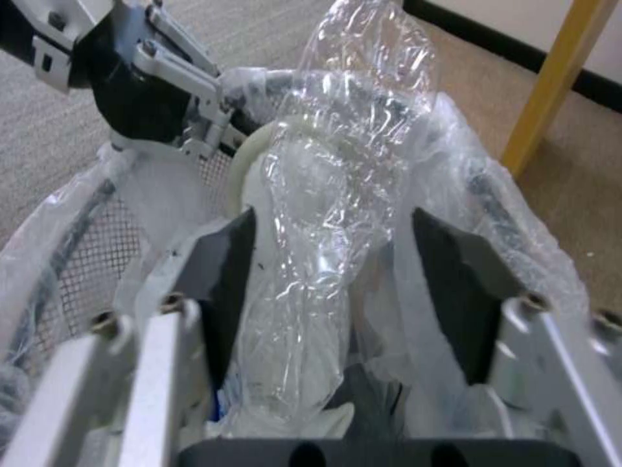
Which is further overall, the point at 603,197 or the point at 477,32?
the point at 477,32

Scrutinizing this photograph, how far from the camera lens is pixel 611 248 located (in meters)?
0.581

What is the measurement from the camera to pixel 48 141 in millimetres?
718

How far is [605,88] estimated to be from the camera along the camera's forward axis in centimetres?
86.0

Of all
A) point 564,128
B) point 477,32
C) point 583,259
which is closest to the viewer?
point 583,259

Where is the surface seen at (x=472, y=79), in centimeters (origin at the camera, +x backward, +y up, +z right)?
(-91.3, 33.5, 47.0)

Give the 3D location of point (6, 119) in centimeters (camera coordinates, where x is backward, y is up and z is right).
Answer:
(-75.4, 20.4, -74.3)

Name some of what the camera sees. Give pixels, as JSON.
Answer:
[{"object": "clear bottle", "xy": [324, 214]}]

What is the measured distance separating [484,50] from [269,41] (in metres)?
0.709

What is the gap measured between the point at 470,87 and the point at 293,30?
1.921 ft

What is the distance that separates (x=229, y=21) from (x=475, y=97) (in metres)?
0.830

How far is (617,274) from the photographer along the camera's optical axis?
1.800 feet

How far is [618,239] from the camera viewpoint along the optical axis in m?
0.593

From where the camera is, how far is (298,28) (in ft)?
3.537

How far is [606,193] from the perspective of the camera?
0.661 meters

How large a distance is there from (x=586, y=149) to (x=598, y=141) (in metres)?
0.050

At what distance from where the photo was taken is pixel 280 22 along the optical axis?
1100mm

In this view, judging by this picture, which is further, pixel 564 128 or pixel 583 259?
pixel 564 128
